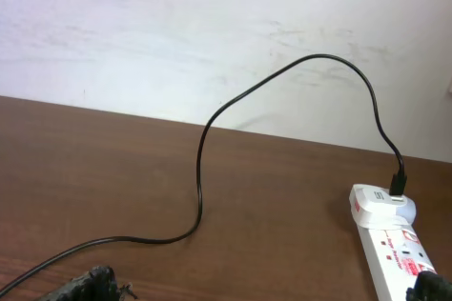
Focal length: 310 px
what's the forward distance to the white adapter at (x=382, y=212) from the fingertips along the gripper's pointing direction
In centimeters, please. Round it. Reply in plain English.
Along the tool axis, the white adapter at (x=382, y=212) sits beyond the tool tip by 23 centimeters.
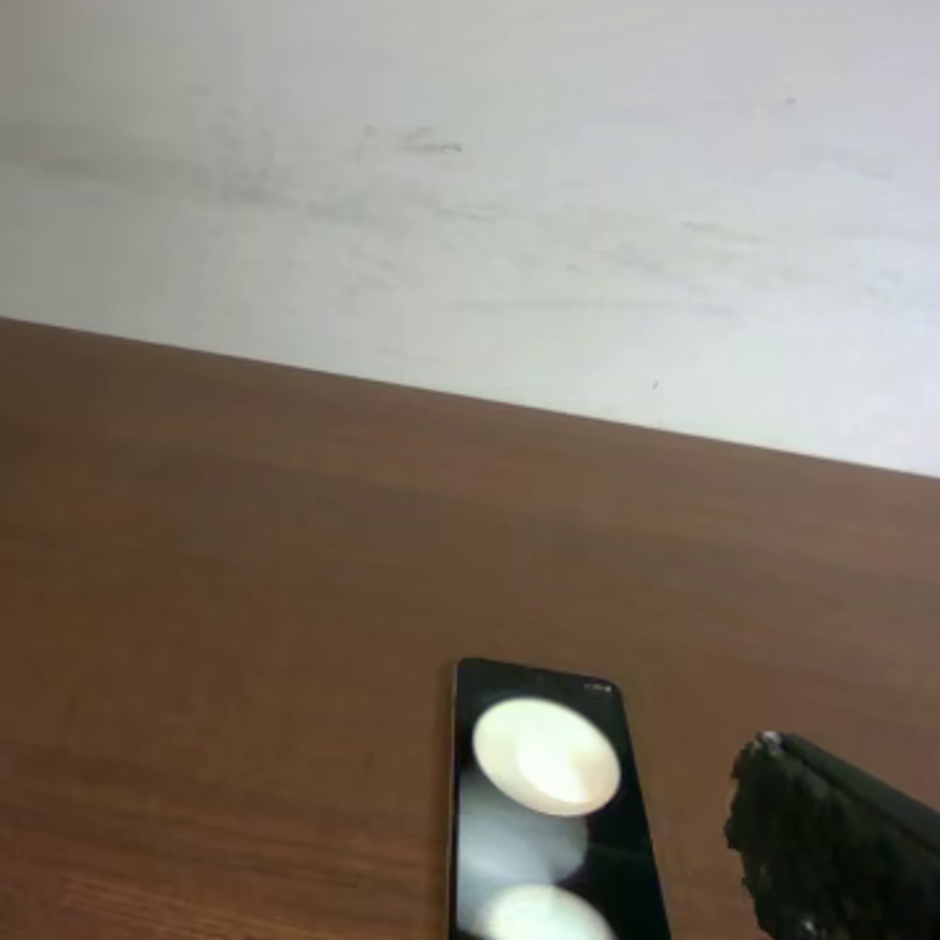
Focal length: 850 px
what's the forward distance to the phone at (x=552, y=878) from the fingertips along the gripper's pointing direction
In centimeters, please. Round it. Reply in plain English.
Along the tool axis, the phone at (x=552, y=878) sits beyond the tool tip by 12 centimeters.
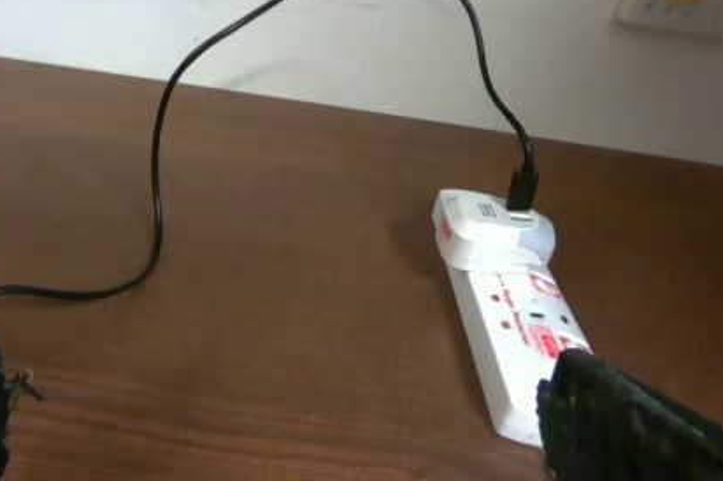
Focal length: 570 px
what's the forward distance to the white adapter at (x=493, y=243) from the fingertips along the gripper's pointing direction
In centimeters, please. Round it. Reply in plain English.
Along the tool axis, the white adapter at (x=493, y=243) sits beyond the tool tip by 23 centimeters.
